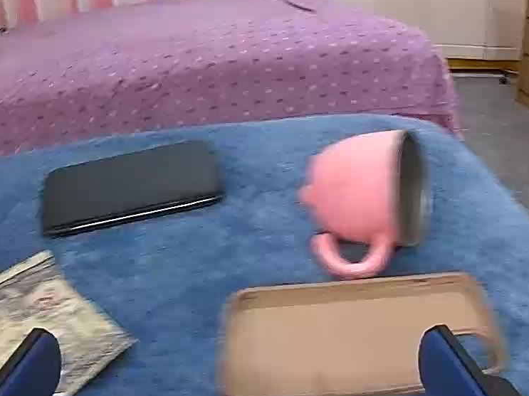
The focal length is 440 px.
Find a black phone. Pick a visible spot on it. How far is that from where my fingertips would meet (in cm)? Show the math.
Where the fingertips would meet: pixel (235, 324), depth ~ 13.1 cm
Black phone: pixel (164, 179), depth ~ 35.7 cm
Ahead = object depth - fingertip depth = 35.7 - 13.1 = 22.6 cm
Right of the fingertips ~ -5.9 cm
Down from the fingertips ~ -6.0 cm
Total distance = sqrt(ahead**2 + right**2 + down**2) = sqrt(22.6**2 + (-5.9)**2 + (-6.0)**2) = 24.1 cm
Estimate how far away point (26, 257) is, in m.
0.31
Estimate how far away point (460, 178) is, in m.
0.34
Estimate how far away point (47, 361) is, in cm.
9.8
